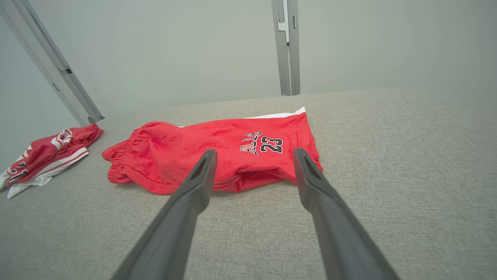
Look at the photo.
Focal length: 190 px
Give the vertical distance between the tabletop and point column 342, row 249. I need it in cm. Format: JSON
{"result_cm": 12.6}
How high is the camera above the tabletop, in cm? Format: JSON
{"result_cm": 19.3}
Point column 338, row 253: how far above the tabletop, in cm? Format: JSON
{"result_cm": 12.6}
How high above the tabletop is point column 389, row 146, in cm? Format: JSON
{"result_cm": 0.0}
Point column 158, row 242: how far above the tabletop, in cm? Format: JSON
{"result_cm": 14.0}
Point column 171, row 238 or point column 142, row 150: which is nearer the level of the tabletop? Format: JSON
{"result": "point column 142, row 150"}
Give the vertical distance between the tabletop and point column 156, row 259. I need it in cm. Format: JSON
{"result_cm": 14.0}
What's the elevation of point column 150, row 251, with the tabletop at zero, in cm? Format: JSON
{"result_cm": 14.0}
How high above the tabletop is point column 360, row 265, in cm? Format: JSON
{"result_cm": 12.7}
